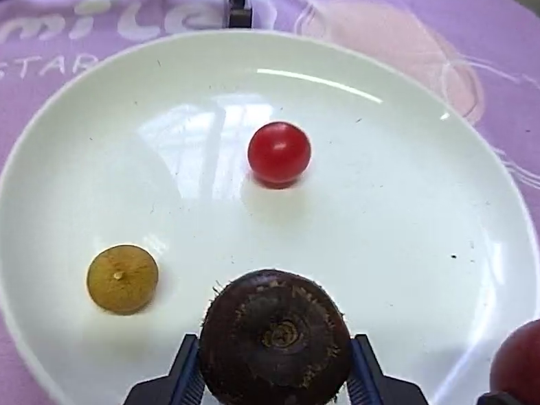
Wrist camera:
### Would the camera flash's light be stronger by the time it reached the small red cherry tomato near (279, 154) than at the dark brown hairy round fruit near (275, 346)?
No

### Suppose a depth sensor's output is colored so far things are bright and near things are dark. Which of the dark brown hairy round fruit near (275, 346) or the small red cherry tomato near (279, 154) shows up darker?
The dark brown hairy round fruit

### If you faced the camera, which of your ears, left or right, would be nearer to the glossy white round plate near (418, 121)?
Left

